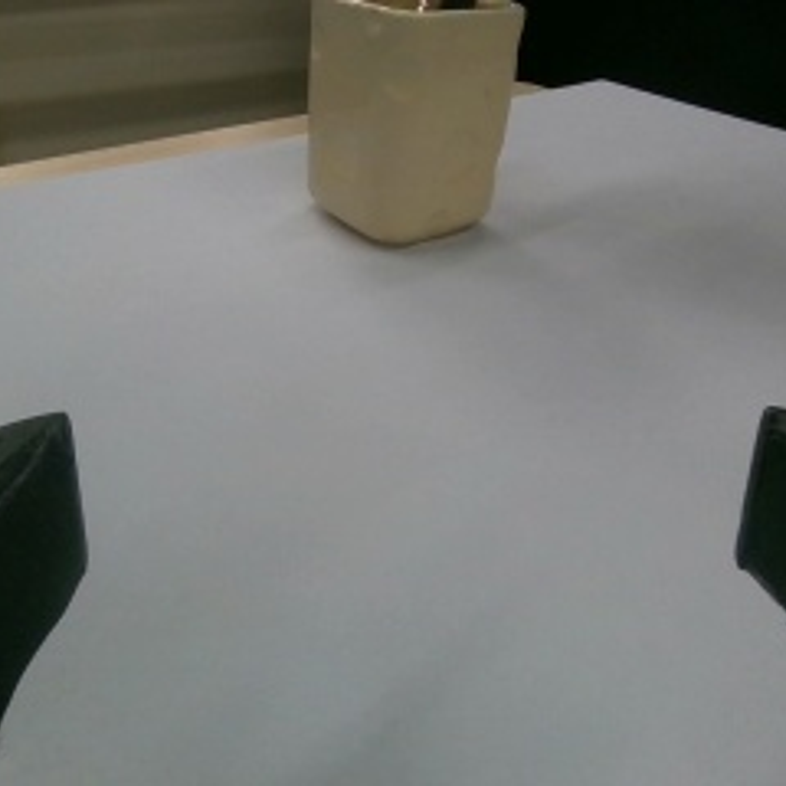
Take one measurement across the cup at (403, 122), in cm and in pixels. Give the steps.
Real size ≈ 9.7 cm
Endpoints: (309, 122), (505, 122)
Size in pixels = 505 - 309 = 196 px
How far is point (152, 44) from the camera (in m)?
1.508
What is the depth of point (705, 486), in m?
0.234
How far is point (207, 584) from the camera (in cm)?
19.3
